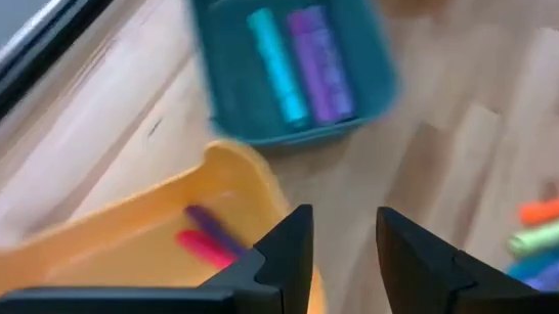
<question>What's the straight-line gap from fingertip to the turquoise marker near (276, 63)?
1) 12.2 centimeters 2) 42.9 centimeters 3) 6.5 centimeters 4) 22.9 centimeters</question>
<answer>4)</answer>
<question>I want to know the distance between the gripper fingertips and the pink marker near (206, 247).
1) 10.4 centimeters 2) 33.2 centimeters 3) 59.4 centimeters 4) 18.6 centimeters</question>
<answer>4)</answer>
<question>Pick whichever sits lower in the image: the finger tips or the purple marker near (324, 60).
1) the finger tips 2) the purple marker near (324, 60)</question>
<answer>1)</answer>
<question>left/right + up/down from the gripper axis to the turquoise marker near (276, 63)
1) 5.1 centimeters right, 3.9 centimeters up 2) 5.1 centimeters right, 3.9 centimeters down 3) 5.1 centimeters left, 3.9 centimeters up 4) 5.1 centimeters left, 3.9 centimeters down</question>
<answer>3)</answer>
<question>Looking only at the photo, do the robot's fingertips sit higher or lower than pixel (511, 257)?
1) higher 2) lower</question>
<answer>1)</answer>
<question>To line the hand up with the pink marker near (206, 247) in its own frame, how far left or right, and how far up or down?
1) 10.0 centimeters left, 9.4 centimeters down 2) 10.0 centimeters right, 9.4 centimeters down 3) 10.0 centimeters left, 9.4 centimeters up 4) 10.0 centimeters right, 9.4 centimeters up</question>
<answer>1)</answer>
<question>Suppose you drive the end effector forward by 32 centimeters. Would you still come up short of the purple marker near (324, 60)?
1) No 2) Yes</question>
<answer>1)</answer>
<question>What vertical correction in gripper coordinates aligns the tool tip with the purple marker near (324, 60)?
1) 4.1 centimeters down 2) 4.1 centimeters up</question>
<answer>2)</answer>
